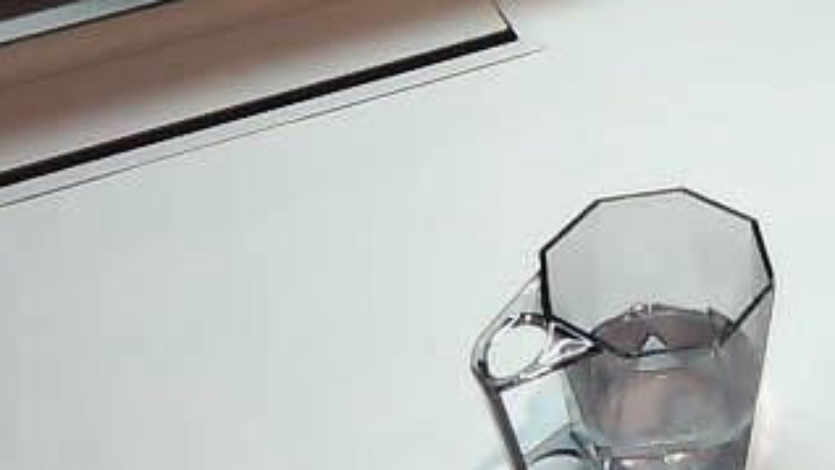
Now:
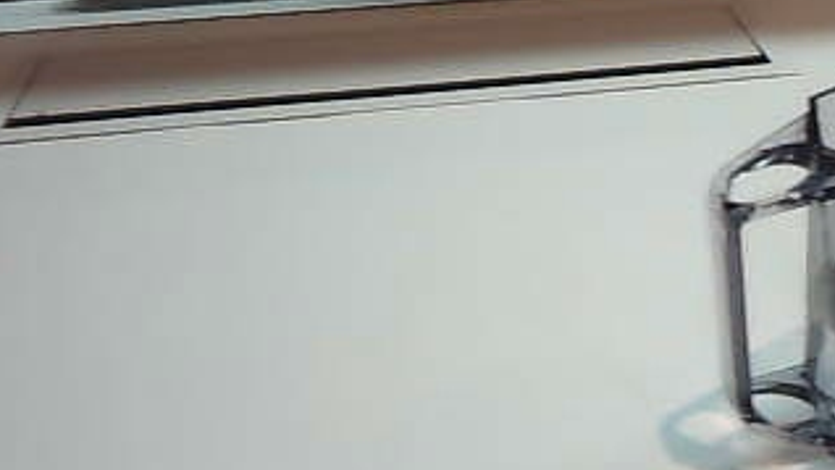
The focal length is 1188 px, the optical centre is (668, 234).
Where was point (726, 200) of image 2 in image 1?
[485, 369]
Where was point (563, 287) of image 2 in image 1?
[369, 350]
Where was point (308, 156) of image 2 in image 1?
[108, 230]
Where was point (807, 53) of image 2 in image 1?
[550, 20]
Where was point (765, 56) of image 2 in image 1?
[512, 30]
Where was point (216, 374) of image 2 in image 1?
out of view
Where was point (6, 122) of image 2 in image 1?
out of view
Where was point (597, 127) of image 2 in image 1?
[371, 149]
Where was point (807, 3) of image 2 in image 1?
out of view
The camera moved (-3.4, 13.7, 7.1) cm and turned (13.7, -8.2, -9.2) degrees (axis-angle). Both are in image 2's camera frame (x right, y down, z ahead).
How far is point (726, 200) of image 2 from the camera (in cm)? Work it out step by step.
Same point in image 1: (485, 369)
Lens distortion: small
Corrected for the turn = (485, 369) rotated by (-13.7, 8.2, 9.2) degrees = (608, 647)
Disparity in y = 647 − 200 = 447 px
Pixels from centre = 647 − 234 = 413 px
Depth = (focal length × move down − pixels from centre × move ahead) ÷ disparity = (1188 × 13.7 − 413 × 7.1) ÷ 447 = (16275.6 − 2932.3) ÷ 447 = 13343.3 ÷ 447 = 29.9 cm
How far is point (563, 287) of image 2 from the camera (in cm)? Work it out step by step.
Same point in image 1: (369, 350)
Lens distortion: small
Corrected for the turn = (369, 350) rotated by (-13.7, 8.2, 9.2) degrees = (497, 603)
Disparity in y = 603 − 287 = 316 px
Pixels from centre = 603 − 234 = 369 px
Depth = (focal length × move down − pixels from centre × move ahead) ÷ disparity = (1188 × 13.7 − 369 × 7.1) ÷ 316 = (16275.6 − 2619.9) ÷ 316 = 13655.7 ÷ 316 = 43.2 cm
